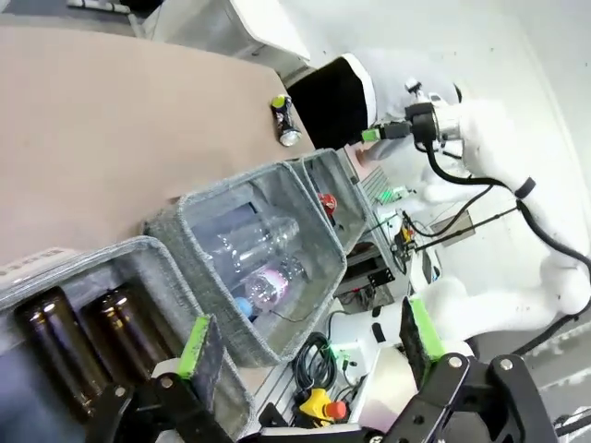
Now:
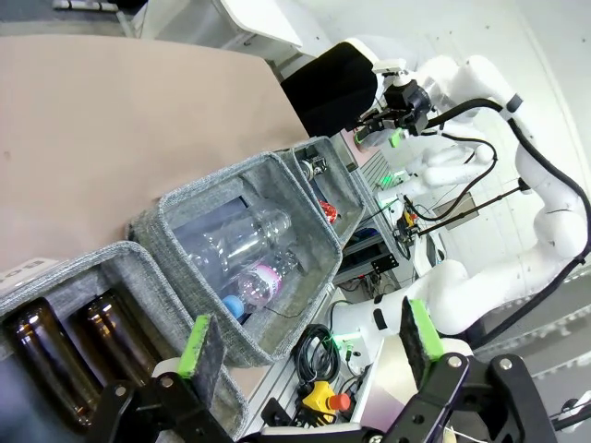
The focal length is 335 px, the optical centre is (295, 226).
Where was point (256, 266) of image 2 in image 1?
[264, 270]
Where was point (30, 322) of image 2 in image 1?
[45, 310]
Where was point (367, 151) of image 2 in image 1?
[368, 166]
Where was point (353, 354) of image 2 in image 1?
[349, 364]
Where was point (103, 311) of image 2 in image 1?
[117, 304]
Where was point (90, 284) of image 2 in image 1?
[104, 278]
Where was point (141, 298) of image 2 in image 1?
[156, 294]
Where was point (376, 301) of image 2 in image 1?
[374, 313]
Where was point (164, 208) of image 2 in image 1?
[184, 207]
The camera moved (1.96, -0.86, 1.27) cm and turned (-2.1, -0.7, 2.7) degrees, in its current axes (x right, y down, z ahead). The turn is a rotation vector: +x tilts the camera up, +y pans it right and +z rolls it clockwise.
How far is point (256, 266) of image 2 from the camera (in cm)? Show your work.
In image 1: (264, 270)
Lens distortion: small
Corrected for the turn = (264, 270) rotated by (2.1, 0.7, -2.7) degrees = (270, 259)
Shift in x = 270 - 256 = 14 px
Pixels from centre = 270 - 295 = -25 px
Depth = (focal length * move right - pixels from centre * move ahead) / shift = (335 * 1.96 - (-25) * 1.27) / 14 = (656.6 - (-31.75)) / 14 = 688.35 / 14 = 49.2 cm
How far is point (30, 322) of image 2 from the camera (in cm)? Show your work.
In image 1: (45, 310)
Lens distortion: too large to triangulate
Depth ≈ 19.9 cm
